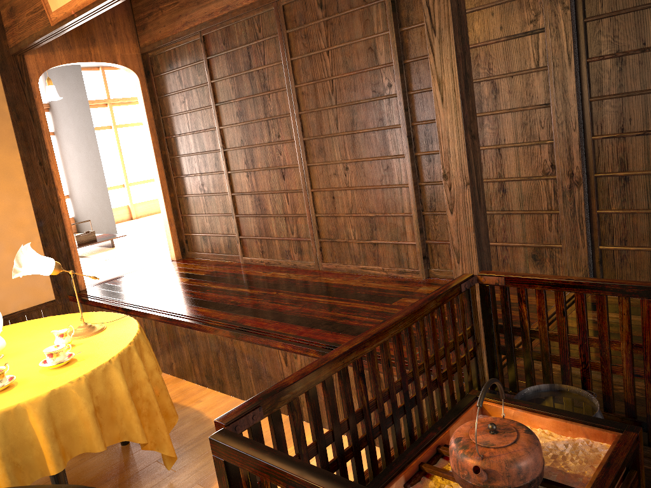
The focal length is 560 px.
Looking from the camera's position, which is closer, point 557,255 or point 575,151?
point 575,151

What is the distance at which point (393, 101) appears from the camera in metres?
3.58

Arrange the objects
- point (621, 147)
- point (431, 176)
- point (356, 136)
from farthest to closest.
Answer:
point (356, 136)
point (431, 176)
point (621, 147)

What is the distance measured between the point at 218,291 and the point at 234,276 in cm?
40

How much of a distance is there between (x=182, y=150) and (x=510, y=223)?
3.25 meters

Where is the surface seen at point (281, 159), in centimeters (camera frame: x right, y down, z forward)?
(-34, -53, 439)

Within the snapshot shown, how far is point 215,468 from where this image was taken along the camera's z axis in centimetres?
116

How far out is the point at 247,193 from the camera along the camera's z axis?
473 cm

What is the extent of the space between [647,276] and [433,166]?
4.38 feet

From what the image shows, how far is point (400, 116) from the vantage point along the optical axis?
3544mm

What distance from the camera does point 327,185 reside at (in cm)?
412

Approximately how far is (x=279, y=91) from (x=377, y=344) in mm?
3001

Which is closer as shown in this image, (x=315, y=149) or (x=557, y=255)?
(x=557, y=255)

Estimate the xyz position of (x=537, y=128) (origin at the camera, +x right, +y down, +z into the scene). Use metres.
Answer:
(1.15, -0.54, 3.05)

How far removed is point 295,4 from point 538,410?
10.8 feet

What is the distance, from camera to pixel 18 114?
4.52 meters

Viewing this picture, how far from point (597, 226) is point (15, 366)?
2.89 metres

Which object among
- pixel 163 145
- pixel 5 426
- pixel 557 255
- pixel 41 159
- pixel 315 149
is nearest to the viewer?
pixel 5 426

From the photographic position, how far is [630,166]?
2786mm

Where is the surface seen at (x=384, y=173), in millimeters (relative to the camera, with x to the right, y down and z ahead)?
(392, -363, 3753)

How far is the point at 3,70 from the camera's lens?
4.44 metres

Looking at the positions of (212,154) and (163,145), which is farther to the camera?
(163,145)

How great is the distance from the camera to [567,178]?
9.63ft
